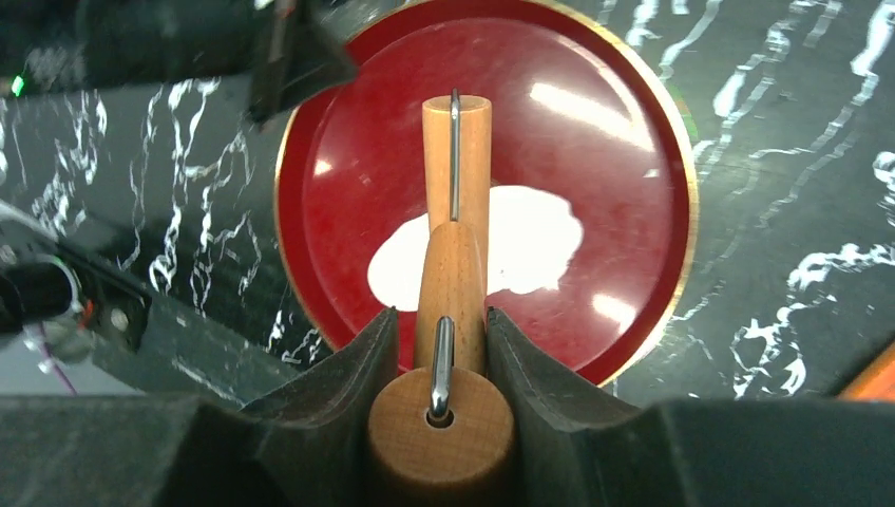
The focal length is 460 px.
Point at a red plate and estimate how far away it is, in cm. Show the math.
Position in the image: (588, 142)
Edge pixels: (281, 155), (695, 209)
Size in pixels = √((695 − 281)² + (209 − 155)²) = 418 px
Actual size ≈ 29.4 cm
Distance = focal length × actual size ÷ size in pixels = 460 × 29.4 ÷ 418 = 32.4 cm
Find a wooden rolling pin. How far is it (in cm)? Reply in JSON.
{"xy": [439, 428], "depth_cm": 7.9}
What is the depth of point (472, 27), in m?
0.315
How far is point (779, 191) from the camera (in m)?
0.290
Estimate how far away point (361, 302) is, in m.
0.385
